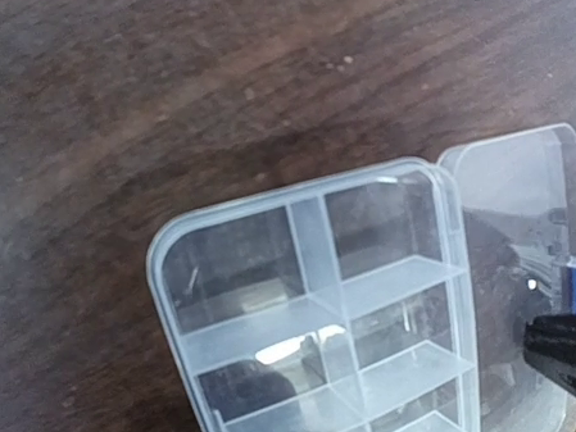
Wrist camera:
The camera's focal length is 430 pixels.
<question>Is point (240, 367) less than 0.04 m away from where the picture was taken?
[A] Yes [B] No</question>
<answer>B</answer>
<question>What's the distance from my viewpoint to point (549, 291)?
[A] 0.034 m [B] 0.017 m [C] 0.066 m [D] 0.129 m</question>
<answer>D</answer>
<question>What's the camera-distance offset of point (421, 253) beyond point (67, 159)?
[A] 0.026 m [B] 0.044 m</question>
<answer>A</answer>
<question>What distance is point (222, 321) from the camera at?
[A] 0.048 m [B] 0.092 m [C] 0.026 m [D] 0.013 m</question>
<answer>B</answer>
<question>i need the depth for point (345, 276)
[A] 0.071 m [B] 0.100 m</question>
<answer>B</answer>
